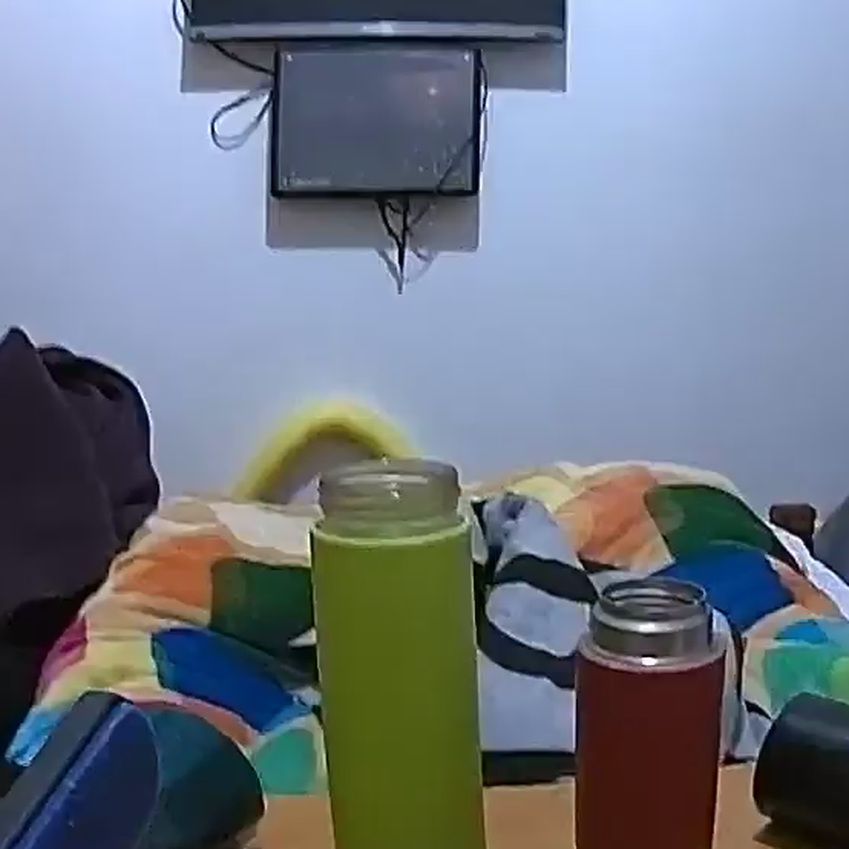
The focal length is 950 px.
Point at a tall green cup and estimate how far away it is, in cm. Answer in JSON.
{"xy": [393, 538], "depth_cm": 33.1}
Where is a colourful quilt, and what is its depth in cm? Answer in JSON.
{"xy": [196, 621], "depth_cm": 84.4}
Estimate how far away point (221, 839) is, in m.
0.35
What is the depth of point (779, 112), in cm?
193.7
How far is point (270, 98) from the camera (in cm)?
169.8
